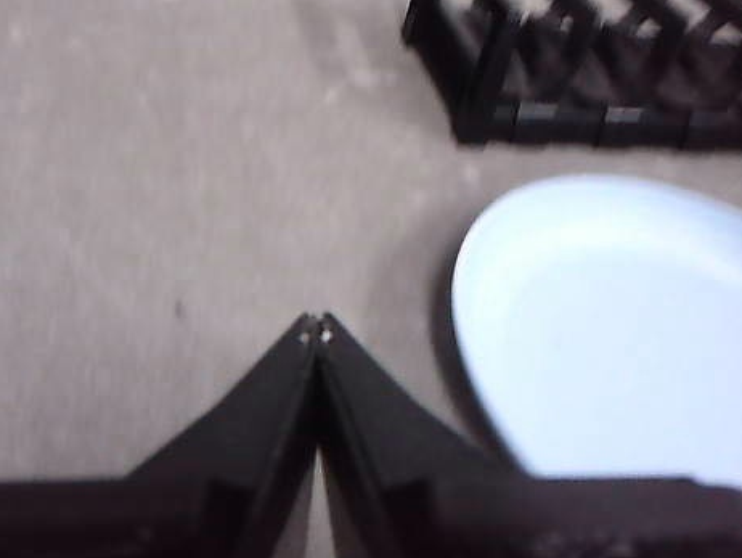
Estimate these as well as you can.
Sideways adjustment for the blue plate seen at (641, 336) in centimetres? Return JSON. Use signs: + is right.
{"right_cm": 13.4}
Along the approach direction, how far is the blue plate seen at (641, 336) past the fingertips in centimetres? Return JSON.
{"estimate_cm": 14.6}
